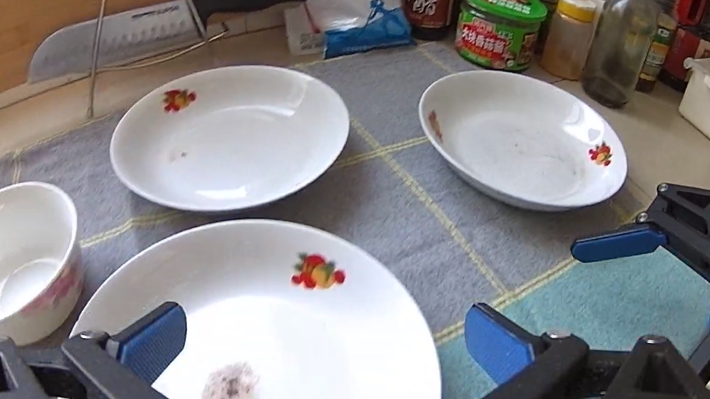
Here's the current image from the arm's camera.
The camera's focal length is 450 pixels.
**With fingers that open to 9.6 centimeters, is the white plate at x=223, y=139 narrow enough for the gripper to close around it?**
nope

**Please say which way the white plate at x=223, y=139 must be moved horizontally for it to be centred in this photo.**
right

